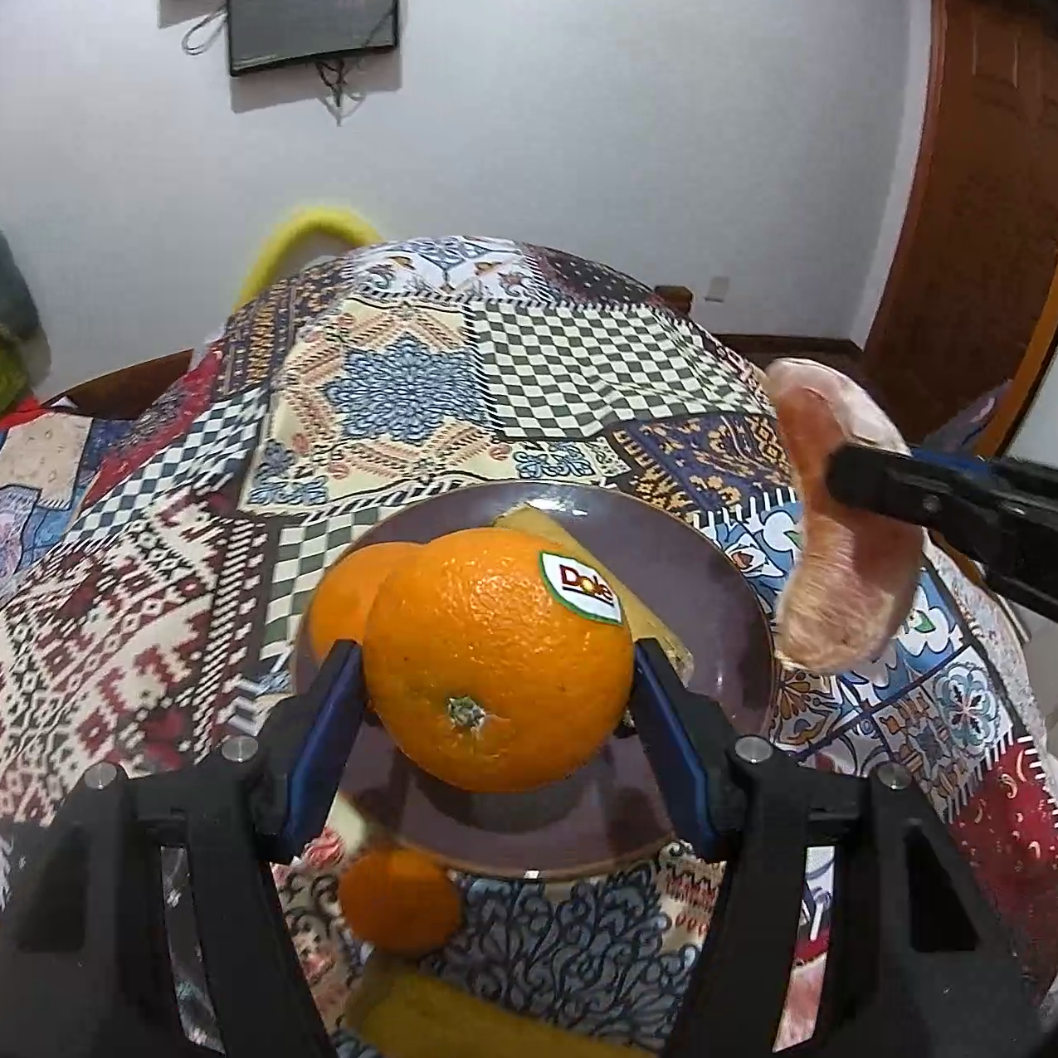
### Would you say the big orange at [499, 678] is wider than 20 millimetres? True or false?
true

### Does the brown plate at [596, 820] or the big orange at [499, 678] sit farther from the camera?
brown plate

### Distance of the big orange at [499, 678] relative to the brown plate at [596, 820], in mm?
96

